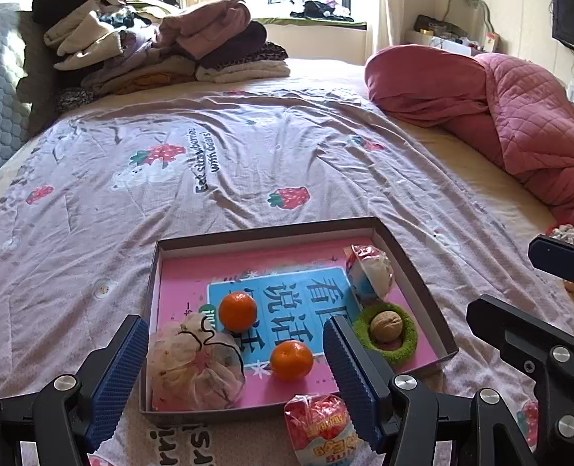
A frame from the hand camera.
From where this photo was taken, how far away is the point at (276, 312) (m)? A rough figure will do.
0.33m

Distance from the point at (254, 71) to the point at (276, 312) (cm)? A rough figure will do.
106cm

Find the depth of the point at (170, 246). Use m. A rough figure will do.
0.37m

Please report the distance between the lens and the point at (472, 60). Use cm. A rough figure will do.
72cm

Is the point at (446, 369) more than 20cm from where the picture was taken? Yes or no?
yes

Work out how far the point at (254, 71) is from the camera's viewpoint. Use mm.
1098mm

